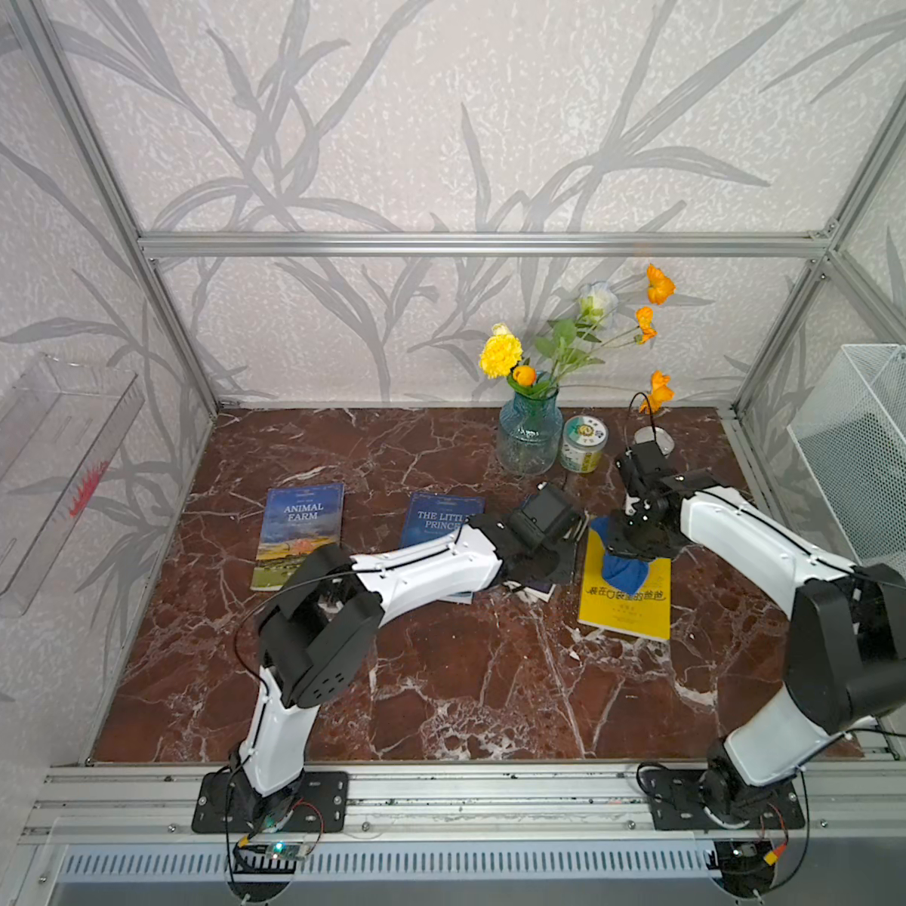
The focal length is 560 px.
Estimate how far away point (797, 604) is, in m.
0.475
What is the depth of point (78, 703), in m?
0.841
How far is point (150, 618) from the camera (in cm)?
92.8
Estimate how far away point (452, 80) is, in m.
0.796
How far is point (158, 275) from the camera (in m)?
0.996
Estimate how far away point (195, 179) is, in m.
0.895
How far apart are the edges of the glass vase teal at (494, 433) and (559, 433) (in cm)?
12.1
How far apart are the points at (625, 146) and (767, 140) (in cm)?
21.9
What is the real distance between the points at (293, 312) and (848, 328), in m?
1.007
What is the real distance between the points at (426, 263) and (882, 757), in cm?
106.3
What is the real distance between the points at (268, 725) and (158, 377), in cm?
75.9
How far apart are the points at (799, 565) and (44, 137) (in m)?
1.067
